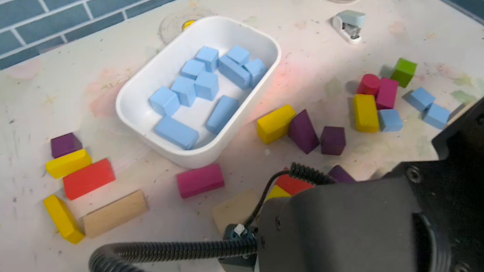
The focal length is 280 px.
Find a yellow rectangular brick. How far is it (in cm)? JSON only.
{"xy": [77, 159], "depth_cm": 38.4}
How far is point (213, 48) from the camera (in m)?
0.48
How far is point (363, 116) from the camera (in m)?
0.43
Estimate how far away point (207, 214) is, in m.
0.37
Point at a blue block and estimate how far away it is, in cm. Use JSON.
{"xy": [224, 108], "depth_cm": 43.9}
